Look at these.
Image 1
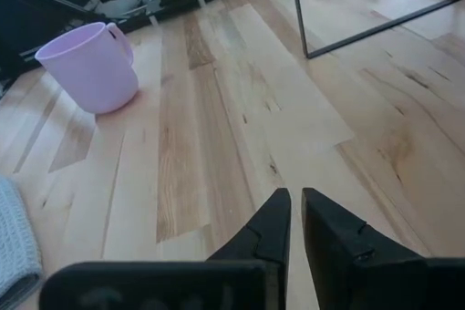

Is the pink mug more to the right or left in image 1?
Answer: left
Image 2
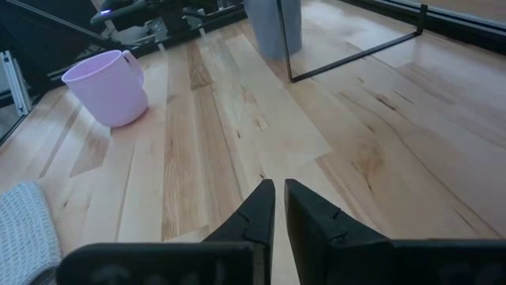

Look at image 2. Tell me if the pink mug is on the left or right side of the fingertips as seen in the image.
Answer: left
